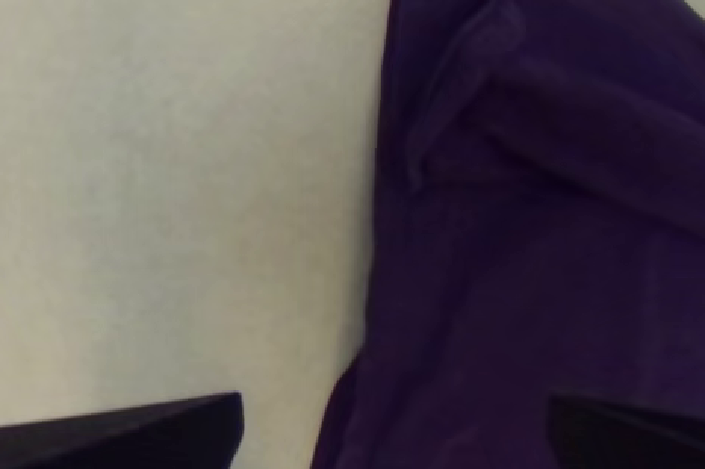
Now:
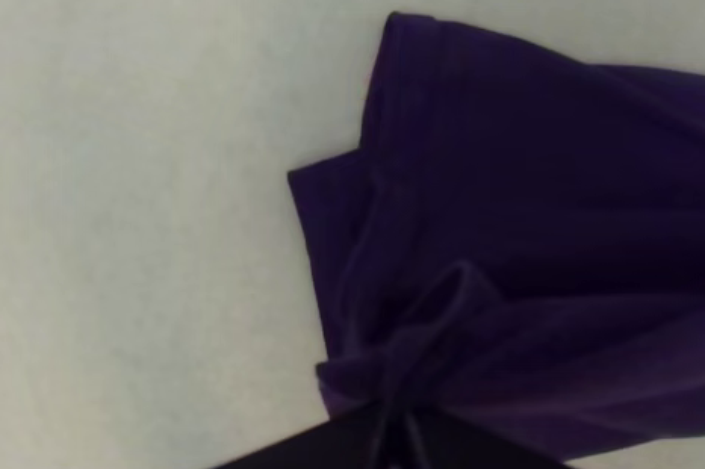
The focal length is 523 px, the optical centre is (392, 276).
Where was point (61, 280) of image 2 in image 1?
[90, 38]
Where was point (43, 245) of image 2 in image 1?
out of view
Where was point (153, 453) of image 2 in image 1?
[123, 270]
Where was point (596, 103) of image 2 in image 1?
[673, 35]
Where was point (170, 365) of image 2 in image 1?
[185, 160]
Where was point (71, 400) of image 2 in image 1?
[44, 185]
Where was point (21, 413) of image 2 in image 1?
out of view
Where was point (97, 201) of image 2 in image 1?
out of view
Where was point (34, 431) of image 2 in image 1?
out of view
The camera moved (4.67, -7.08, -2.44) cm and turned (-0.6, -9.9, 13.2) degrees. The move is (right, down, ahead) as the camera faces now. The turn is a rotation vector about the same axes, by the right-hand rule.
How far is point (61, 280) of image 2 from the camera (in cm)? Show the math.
In image 1: (90, 38)
Lens distortion: too large to triangulate
Estimated depth: about 20.7 cm
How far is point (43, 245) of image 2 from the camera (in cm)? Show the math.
In image 1: out of view, so can't triangulate
Estimated depth: about 20.3 cm
